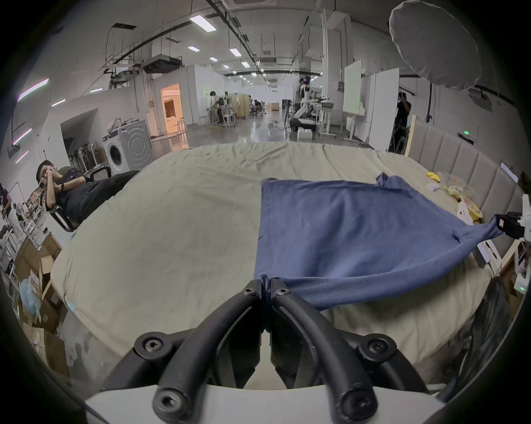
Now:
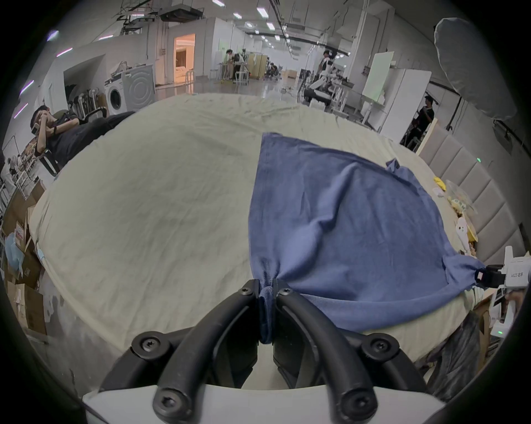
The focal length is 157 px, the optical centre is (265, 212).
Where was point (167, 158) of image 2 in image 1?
[183, 219]
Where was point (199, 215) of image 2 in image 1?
[223, 266]
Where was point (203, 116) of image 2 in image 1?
[205, 173]
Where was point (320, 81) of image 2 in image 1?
[303, 109]
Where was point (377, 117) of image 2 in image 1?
[362, 128]
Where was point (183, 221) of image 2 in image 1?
[210, 273]
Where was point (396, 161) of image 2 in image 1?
[384, 174]
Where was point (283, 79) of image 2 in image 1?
[267, 113]
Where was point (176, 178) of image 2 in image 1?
[196, 237]
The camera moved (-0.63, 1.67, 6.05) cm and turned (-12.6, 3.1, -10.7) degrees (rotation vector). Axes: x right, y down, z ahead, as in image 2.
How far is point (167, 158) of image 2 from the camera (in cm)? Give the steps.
Same point in image 1: (183, 219)
Lens distortion: too large to triangulate
Depth ≈ 29.9 cm
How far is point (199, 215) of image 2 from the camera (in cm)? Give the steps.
Same point in image 1: (223, 266)
Lens distortion: small
With the camera's turn undone = (223, 266) rotated by (12.6, -3.1, 10.7) degrees = (210, 221)
Parallax in x = 210 - 199 = 11 px
Pixels from centre = 210 - 265 = -55 px
Depth = (focal length × move right - pixels from centre × move ahead) / parallax = (157 × (-0.63) - (-55) × 6.05) / 11 = (-98.91 - (-332.75)) / 11 = 233.84 / 11 = 21.3 cm
